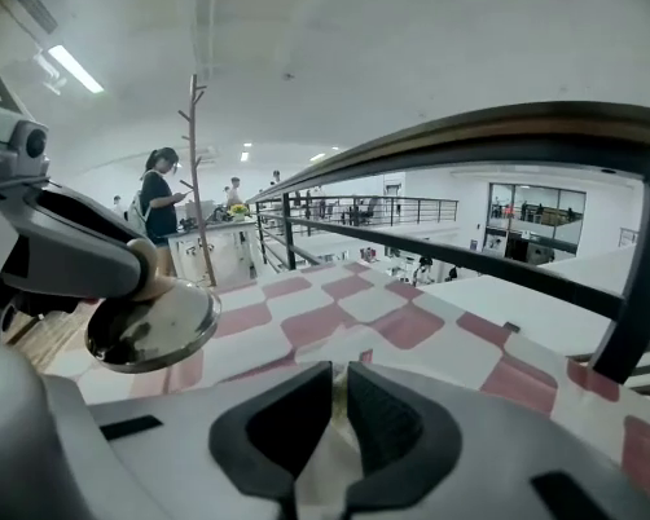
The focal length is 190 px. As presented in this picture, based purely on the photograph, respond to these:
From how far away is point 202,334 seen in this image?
0.101 m

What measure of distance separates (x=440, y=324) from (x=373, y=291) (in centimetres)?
12.0

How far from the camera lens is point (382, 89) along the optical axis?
3.121 meters

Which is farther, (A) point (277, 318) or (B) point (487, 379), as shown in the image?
(A) point (277, 318)

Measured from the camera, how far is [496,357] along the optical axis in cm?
13.9

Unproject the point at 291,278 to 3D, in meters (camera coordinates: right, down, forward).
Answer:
(-0.064, 0.036, 0.377)

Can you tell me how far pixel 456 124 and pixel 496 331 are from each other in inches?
12.01

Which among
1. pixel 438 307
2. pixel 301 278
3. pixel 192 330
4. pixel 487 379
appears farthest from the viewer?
pixel 301 278

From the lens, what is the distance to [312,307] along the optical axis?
27.0 centimetres

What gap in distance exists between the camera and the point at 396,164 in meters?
0.375

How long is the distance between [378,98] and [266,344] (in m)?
4.833

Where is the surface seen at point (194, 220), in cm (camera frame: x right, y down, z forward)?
(-125.6, -38.5, 171.0)

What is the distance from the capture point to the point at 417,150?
1.034ft

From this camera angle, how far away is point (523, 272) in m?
0.199

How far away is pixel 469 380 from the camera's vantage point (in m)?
0.125

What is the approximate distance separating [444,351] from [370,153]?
0.431 metres

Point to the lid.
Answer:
(149,326)

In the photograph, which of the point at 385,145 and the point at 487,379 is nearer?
the point at 487,379
